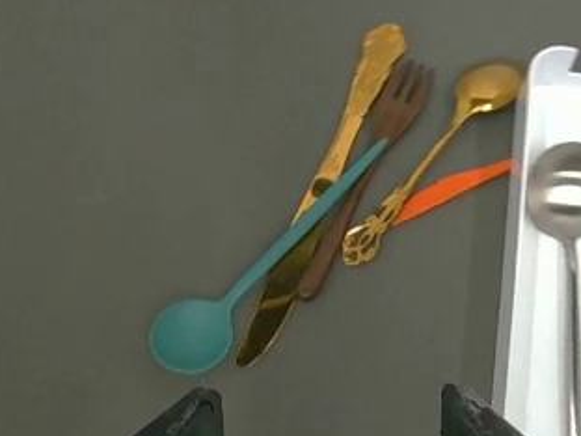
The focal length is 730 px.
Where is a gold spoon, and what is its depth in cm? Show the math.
Position in the image: (486, 86)
Endpoints: (342, 249), (509, 63)
Apparent size = √((509 - 342)² + (249 - 63)²) = 250 px
True size ≈ 15.2 cm
Distance from the camera = focal length · true size / apparent size = 730 · 15.2 / 250 = 44.4 cm
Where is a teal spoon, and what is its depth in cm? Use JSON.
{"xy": [192, 332], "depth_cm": 38.9}
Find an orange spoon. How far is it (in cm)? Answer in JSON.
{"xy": [457, 183], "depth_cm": 41.6}
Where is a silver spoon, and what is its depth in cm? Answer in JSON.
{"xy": [568, 179], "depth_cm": 38.5}
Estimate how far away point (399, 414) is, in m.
0.384
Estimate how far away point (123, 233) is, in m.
0.416
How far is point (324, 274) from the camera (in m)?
0.401
